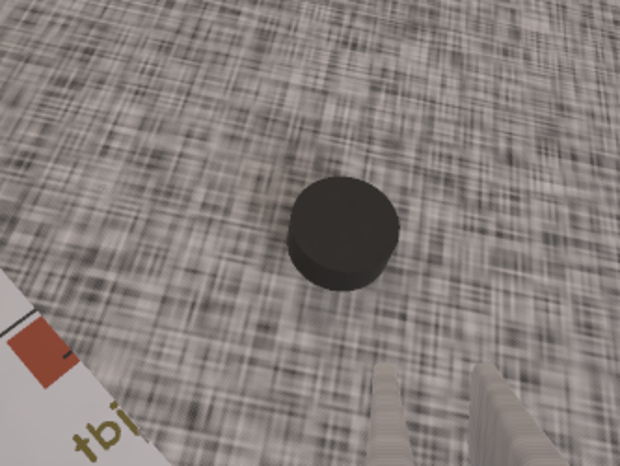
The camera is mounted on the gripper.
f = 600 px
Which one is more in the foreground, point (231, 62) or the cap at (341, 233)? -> The cap at (341, 233) is in front.
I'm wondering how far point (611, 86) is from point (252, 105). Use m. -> 0.162 meters or so.
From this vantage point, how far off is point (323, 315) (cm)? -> Somewhere near 19.5 centimeters.
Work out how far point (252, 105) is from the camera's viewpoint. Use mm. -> It's 234 millimeters away.
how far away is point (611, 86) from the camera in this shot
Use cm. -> It's 26.3 centimeters away.
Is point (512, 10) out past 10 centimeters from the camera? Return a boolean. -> true
